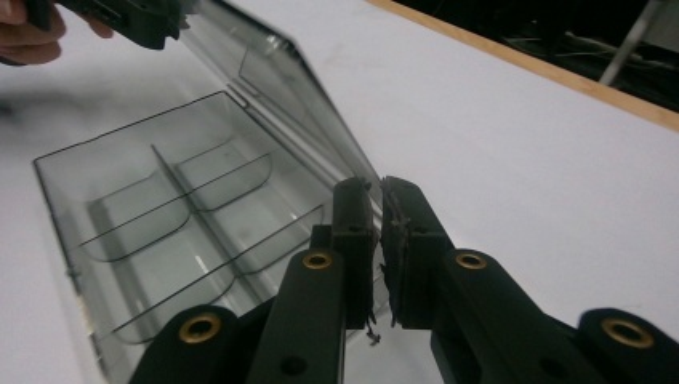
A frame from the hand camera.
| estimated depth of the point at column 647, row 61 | 1.790 metres. |
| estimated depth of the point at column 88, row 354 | 0.171 metres. |
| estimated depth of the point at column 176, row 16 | 0.203 metres. |
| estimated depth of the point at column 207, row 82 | 0.346 metres. |
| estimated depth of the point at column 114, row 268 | 0.201 metres. |
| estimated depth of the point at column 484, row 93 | 0.338 metres. |
